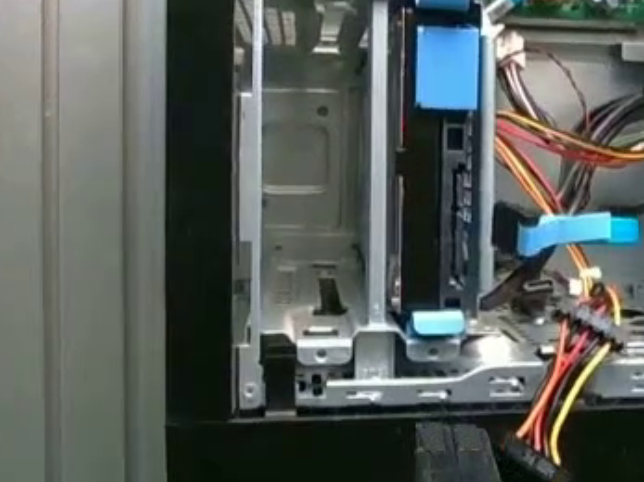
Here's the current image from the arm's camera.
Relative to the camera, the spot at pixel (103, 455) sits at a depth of 41cm.
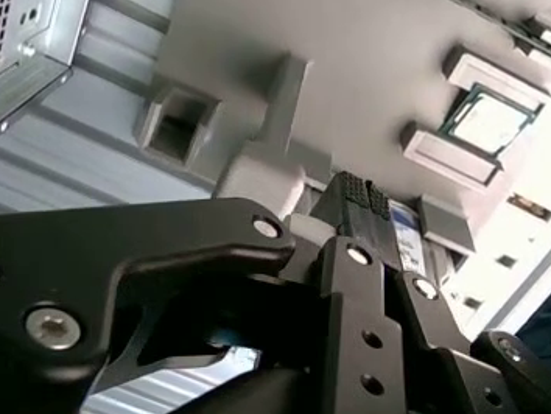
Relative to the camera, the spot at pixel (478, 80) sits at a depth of 33cm.
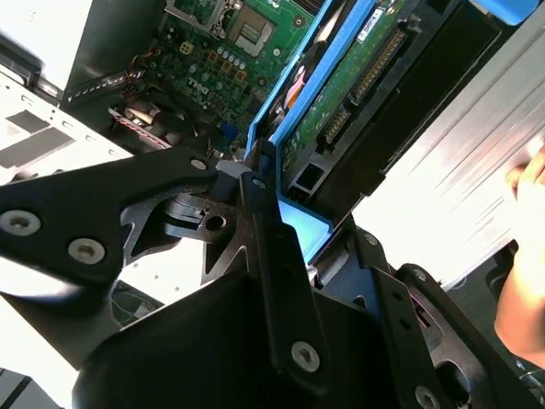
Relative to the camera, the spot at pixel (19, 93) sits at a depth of 30cm.
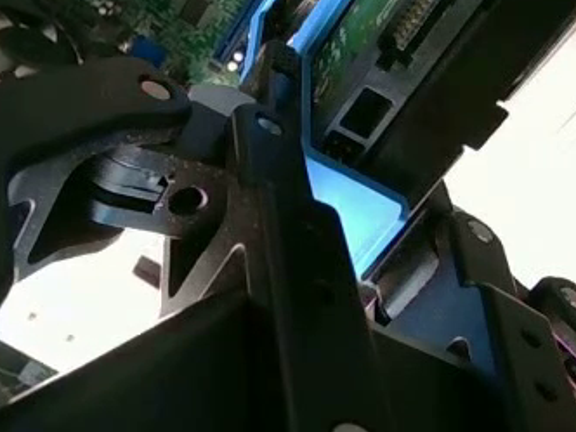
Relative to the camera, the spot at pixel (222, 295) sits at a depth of 9cm.
